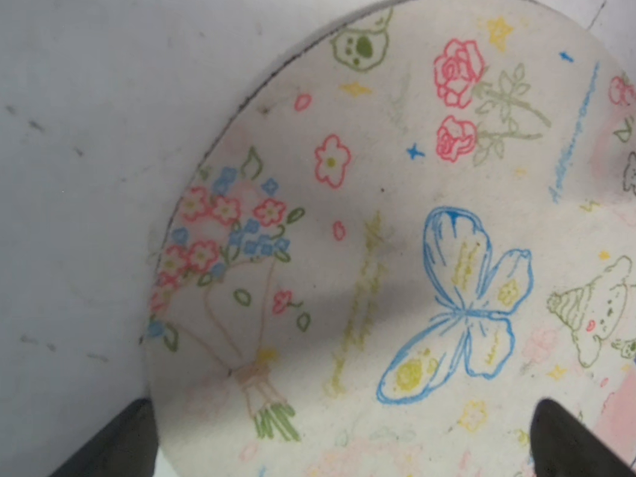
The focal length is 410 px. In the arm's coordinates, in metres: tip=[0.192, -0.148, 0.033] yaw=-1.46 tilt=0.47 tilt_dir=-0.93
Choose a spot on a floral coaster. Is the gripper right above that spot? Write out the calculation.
Floral coaster: pixel (405, 243)
Spot straight below the gripper: (326, 373)
Gap right in the picture ≈ 0.024 m
Gap up in the picture ≈ 0.032 m
Picture right, in the arm's axes = (cos(yaw), sin(yaw)) = (cos(-1.46), sin(-1.46)) = (0.111, -0.994)
Picture up, in the arm's axes = (-sin(yaw), cos(yaw)) = (0.994, 0.111)
Move = gap right × picture right + gap up × picture up = 0.024 × (0.111, -0.994) + 0.032 × (0.994, 0.111) = (0.034, -0.020) m
New position = tip + move = (0.192, -0.148) + (0.034, -0.020) = (0.226, -0.168) m
Distance to move = √(0.034² + (-0.020)²) = 0.039 m
Lined up (within 0.02 m)? 0.039 ≥ 0.02, so no
